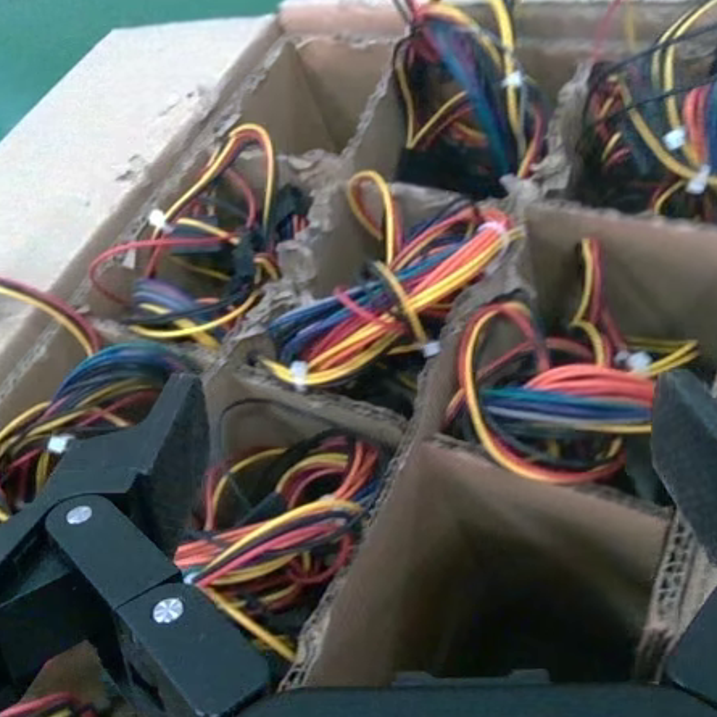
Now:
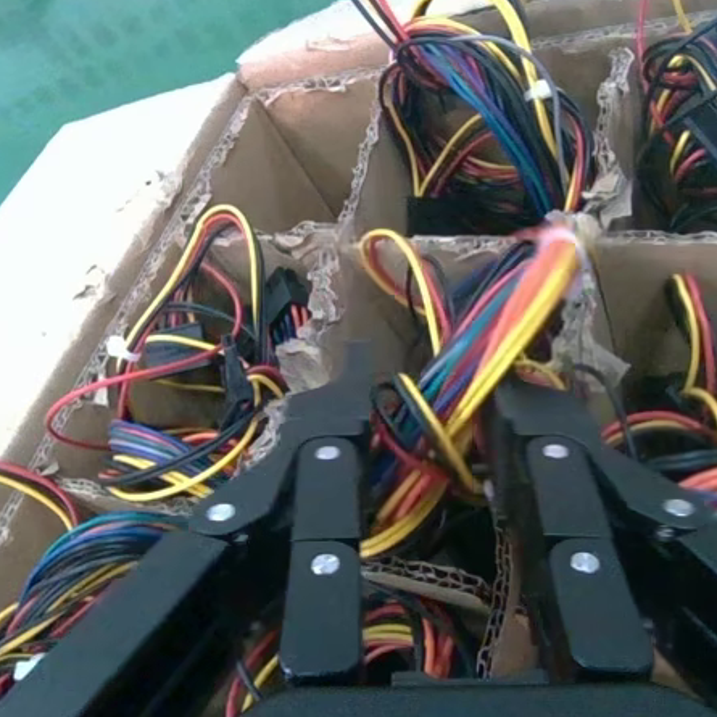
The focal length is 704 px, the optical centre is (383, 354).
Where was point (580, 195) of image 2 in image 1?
[530, 167]
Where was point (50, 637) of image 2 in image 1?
[77, 426]
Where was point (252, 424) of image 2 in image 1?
[250, 296]
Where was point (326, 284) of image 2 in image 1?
[325, 201]
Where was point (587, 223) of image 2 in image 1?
[530, 189]
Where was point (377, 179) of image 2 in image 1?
[380, 126]
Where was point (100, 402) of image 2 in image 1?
[128, 265]
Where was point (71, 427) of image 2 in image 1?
[104, 280]
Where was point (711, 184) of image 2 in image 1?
[632, 176]
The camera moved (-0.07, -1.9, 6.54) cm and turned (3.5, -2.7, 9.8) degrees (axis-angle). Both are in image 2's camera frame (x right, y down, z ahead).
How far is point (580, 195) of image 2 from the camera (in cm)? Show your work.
In image 1: (530, 167)
Lens distortion: small
With the camera's turn undone = (530, 167) rotated by (-3.5, 2.7, -9.8) degrees = (532, 186)
Shift in x = 532 - 580 = -48 px
Pixels from centre = 532 - 383 = 149 px
Depth = (focal length * move right - pixels from centre * move ahead) / shift = (704 * (-0.07) - 149 * 6.54) / (-48) = (-49.28 - 974.46) / (-48) = -1023.74 / (-48) = 21.3 cm
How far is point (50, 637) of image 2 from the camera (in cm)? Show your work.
In image 1: (77, 426)
Lens distortion: small
With the camera's turn undone = (77, 426) rotated by (-3.5, 2.7, -9.8) degrees = (133, 516)
Shift in y = 516 - 637 = -121 px
Pixels from centre = 516 - 354 = 162 px
Depth = (focal length * move down - pixels from centre * move ahead) / shift = (704 * (-1.9) - 162 * 6.54) / (-121) = (-1337.6 - 1059.48) / (-121) = -2397.08 / (-121) = 19.8 cm
